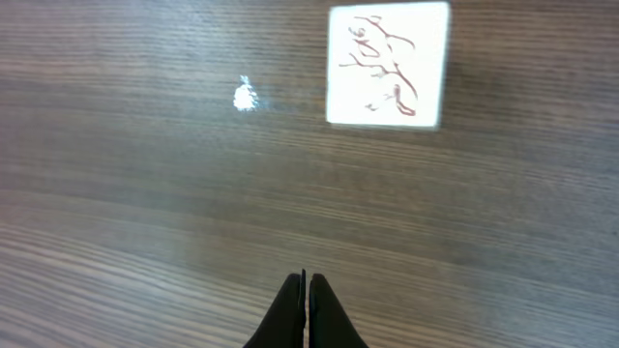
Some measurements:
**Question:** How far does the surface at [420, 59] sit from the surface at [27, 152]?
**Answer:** Estimated: 0.291 metres.

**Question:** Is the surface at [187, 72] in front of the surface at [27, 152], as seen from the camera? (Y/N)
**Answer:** Y

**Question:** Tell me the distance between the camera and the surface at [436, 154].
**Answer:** The surface at [436, 154] sits about 0.170 metres away.

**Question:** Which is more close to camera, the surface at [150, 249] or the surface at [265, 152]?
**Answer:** Going with the surface at [265, 152].

